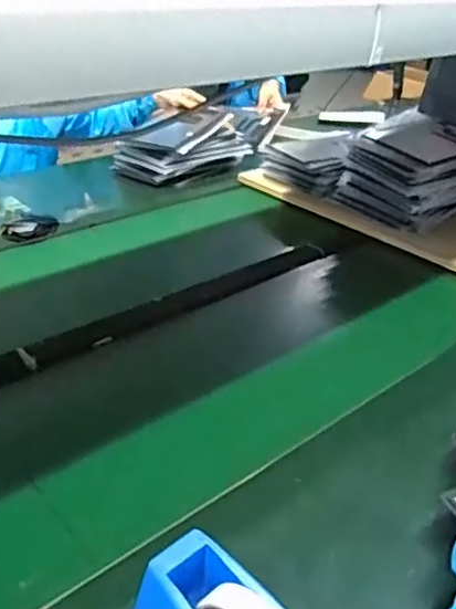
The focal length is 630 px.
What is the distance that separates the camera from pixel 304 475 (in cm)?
67.5

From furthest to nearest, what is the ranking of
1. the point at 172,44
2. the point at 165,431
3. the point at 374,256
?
1. the point at 374,256
2. the point at 165,431
3. the point at 172,44

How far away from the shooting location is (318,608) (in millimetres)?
568

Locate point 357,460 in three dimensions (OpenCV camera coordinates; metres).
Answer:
(0.137, 0.164, 0.695)

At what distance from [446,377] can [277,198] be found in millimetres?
679

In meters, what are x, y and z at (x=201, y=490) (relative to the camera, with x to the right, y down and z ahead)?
(-0.030, 0.201, 0.709)

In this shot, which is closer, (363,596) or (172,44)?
(172,44)

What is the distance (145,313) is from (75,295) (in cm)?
13.2

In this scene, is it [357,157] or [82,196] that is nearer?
[357,157]

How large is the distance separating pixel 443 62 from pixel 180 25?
5.130 feet

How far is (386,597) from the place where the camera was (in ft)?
1.890

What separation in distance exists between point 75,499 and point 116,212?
27.77 inches

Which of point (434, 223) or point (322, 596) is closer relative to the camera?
point (322, 596)

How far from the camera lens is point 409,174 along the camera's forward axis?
1.174m

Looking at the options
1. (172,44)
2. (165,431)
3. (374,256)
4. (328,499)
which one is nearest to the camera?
(172,44)

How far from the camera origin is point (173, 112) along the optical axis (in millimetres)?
1676

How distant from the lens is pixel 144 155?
4.744 ft

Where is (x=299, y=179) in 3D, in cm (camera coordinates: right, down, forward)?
(15.5, -27.1, 136.6)

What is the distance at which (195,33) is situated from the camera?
1.293 ft

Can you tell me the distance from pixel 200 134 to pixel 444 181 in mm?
565

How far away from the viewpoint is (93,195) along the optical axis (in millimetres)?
1768

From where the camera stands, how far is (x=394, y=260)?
1.159 metres

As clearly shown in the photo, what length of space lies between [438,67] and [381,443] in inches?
53.09
